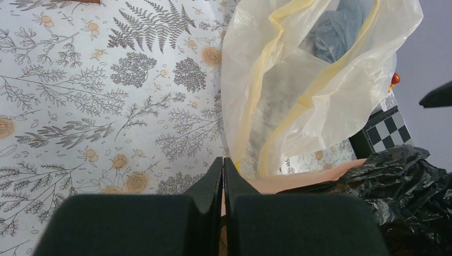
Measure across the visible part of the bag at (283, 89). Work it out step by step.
Actual size ≈ 27.8 cm
Edge pixels: (222, 89), (387, 89)
Size in the image = 387 - 222 = 165 px
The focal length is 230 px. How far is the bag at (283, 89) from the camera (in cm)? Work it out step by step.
Distance = focal length * actual size / size in the image = 230 * 27.8 / 165 = 38.8 cm
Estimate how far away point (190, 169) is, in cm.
36.2
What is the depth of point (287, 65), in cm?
46.6
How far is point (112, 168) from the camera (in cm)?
31.9
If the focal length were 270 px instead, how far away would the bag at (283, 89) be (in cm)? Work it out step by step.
Distance = focal length * actual size / size in the image = 270 * 27.8 / 165 = 45.5 cm
